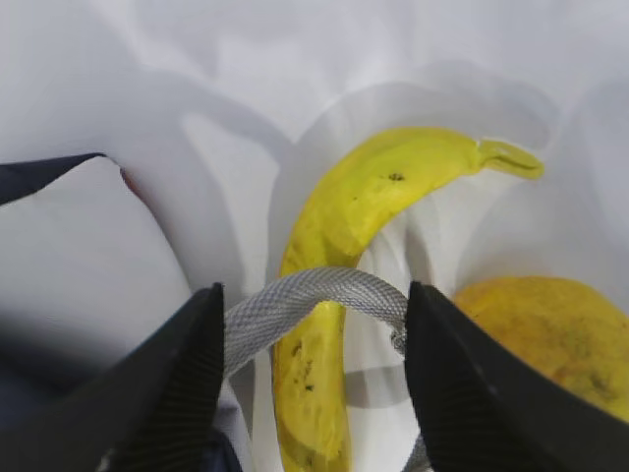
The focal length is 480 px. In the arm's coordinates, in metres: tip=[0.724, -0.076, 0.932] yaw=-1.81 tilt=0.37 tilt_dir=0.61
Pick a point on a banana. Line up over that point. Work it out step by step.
Banana: pixel (339, 226)
Spot straight below the gripper: (354, 256)
Gap right in the picture ≈ -0.007 m
Gap up in the picture ≈ 0.011 m
Picture right, in the arm's axes = (cos(yaw), sin(yaw)) = (cos(-1.81), sin(-1.81)) = (-0.237, -0.972)
Picture up, in the arm's axes = (-sin(yaw), cos(yaw)) = (0.972, -0.237)
Move = gap right · picture right + gap up · picture up = -0.007 · (-0.237, -0.972) + 0.011 · (0.972, -0.237) = (0.012, 0.004) m
Goal = tip + move = (0.724, -0.076) + (0.012, 0.004) = (0.736, -0.072) m
Distance to move = √(0.012² + 0.004²) = 0.013 m
Lined up before the move (within 0.02 m)? 0.013 < 0.02, so yes
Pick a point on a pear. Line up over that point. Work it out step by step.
Pear: pixel (550, 335)
Spot straight below the gripper: (354, 256)
Gap right in the picture ≈ 0.067 m
Gap up in the picture ≈ -0.023 m
Picture right, in the arm's axes = (cos(yaw), sin(yaw)) = (cos(-1.81), sin(-1.81)) = (-0.237, -0.972)
Picture up, in the arm's axes = (-sin(yaw), cos(yaw)) = (0.972, -0.237)
Move = gap right · picture right + gap up · picture up = 0.067 · (-0.237, -0.972) + (-0.023) · (0.972, -0.237) = (-0.038, -0.060) m
Goal = tip + move = (0.724, -0.076) + (-0.038, -0.060) = (0.686, -0.136) m
Distance to move = √((-0.038)² + (-0.060)²) = 0.071 m
Lined up before the move (within 0.02 m)? 0.071 ≥ 0.02, so no
